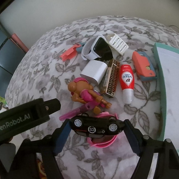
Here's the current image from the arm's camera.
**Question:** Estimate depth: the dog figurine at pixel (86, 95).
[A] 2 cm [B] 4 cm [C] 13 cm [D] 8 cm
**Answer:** [C] 13 cm

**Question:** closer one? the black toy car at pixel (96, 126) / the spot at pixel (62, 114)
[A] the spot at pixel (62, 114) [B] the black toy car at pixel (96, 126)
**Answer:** [B] the black toy car at pixel (96, 126)

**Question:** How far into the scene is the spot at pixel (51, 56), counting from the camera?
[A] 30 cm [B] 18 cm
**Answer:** [A] 30 cm

